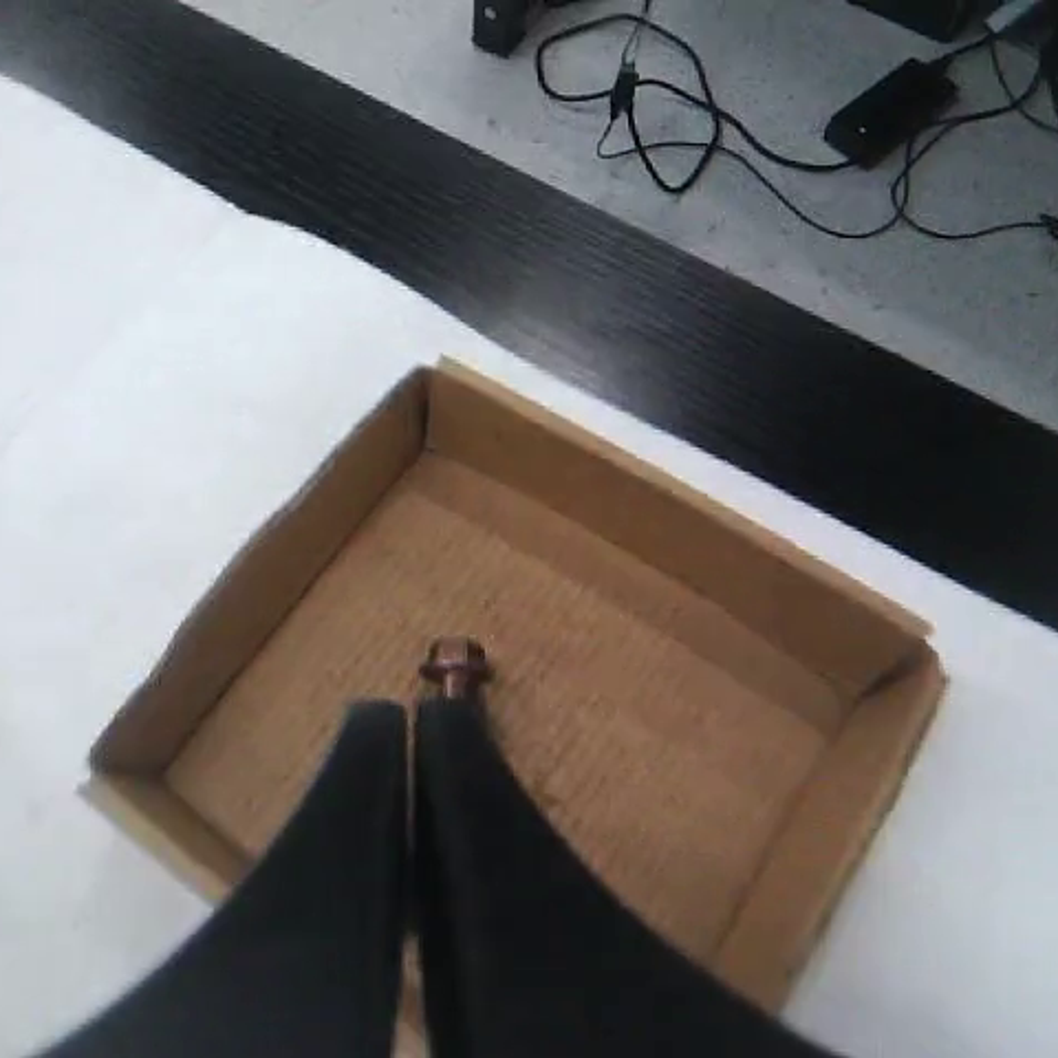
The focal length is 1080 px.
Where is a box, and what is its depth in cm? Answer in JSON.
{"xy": [298, 552], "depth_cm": 30.4}
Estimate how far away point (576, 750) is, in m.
0.30
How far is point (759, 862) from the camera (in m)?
0.28
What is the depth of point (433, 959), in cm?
9.3
